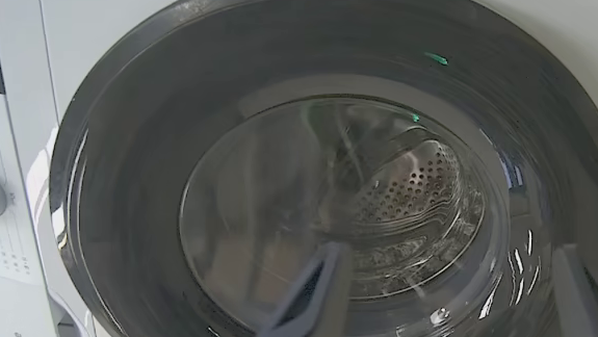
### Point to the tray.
Can't see any tray

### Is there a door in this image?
Yes

